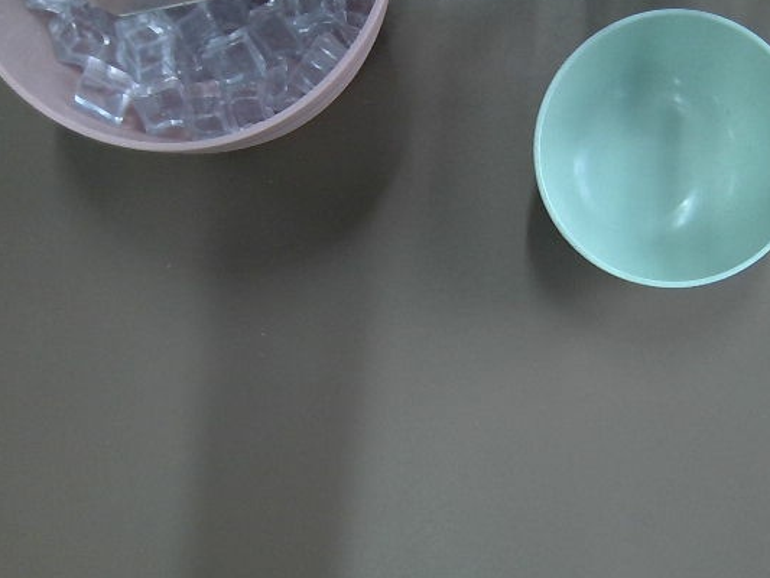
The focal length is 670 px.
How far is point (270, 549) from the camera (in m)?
0.386
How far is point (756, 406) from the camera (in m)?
0.384
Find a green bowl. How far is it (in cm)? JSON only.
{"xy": [675, 132], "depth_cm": 37.7}
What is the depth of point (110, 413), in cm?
38.6
